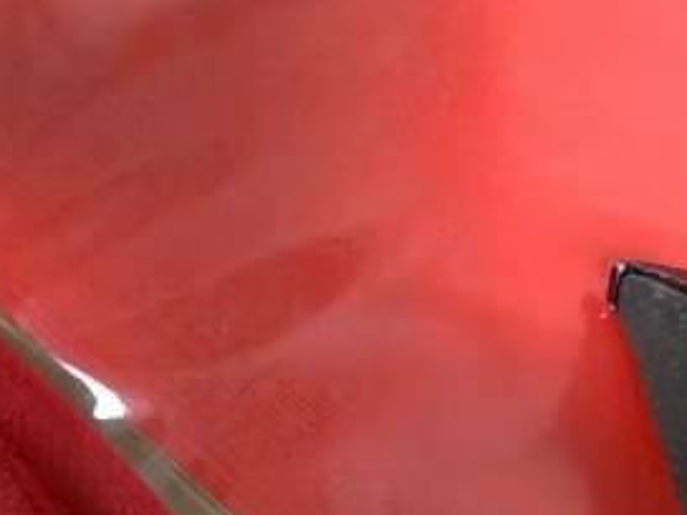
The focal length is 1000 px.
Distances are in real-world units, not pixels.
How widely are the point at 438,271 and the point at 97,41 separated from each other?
4.5 centimetres

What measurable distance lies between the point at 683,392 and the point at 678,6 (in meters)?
0.05

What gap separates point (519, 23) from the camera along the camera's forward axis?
0.12m

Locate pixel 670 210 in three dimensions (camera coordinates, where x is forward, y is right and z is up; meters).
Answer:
(0.117, 0.036, 0.005)

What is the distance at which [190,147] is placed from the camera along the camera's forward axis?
108mm

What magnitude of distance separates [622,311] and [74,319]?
55 millimetres

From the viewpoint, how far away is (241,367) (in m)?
0.10

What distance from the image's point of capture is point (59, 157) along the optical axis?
10.6cm

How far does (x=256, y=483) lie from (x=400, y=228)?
0.104 ft

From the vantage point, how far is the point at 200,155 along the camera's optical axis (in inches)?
4.25

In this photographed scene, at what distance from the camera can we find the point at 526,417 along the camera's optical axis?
106 mm

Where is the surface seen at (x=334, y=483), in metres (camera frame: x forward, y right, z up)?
(0.100, -0.001, -0.022)

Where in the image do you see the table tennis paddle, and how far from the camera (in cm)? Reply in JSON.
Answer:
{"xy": [471, 94], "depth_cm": 11.7}

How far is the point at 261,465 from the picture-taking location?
0.325 feet

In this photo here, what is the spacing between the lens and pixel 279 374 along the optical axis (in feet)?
0.34
